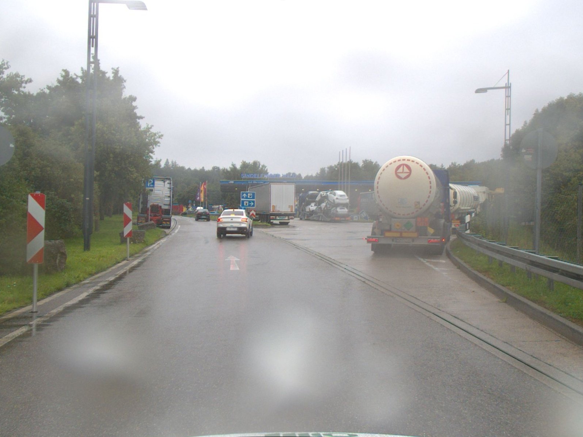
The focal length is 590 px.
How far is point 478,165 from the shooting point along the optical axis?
18363mm

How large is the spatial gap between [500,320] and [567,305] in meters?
1.06

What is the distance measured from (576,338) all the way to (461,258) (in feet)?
38.3

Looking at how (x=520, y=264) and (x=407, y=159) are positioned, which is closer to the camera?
(x=520, y=264)

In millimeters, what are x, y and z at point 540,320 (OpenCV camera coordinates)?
(3487, 1360, 8318)

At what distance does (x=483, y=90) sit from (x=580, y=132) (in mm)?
15849

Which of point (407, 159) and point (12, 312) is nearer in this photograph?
point (12, 312)

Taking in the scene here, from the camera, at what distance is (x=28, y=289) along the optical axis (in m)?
10.5

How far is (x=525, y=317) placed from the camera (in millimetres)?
8529

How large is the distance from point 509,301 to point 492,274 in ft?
9.42

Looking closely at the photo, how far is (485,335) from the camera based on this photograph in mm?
7383

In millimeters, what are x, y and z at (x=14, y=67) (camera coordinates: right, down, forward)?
(-6404, -3324, 13468)

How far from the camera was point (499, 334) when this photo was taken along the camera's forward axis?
7.48 metres

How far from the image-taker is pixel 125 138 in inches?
1189

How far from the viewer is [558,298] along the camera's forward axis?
898 cm

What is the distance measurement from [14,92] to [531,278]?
11.8m

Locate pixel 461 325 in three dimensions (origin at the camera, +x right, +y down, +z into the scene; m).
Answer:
(2.32, 1.39, 8.07)

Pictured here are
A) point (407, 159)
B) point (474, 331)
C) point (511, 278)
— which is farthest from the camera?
point (407, 159)

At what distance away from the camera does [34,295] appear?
400 inches

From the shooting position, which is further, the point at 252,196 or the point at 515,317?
the point at 252,196

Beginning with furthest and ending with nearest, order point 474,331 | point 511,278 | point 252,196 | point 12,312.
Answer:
point 252,196
point 511,278
point 12,312
point 474,331

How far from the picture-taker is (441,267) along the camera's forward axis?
52.4ft

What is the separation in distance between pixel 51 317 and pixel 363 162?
43.8 feet
